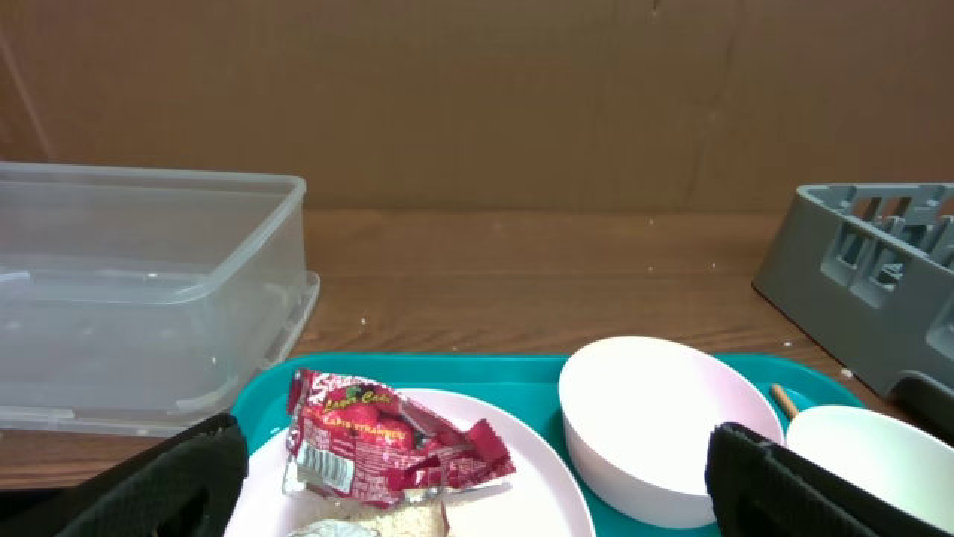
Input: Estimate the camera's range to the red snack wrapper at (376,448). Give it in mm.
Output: about 267 millimetres
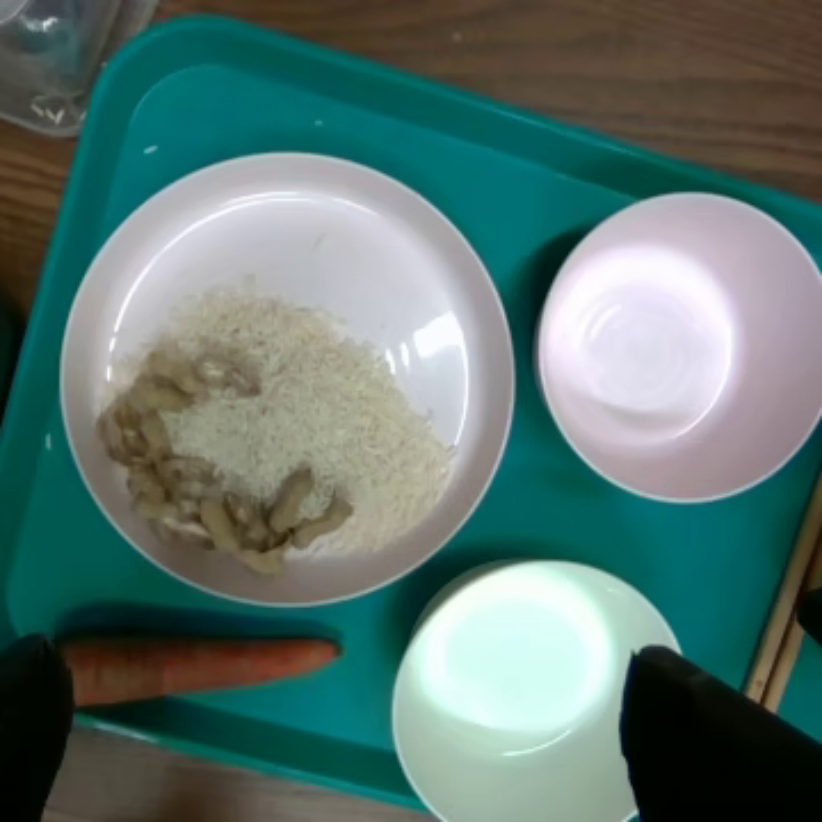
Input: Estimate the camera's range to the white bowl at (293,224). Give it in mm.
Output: about 314 millimetres
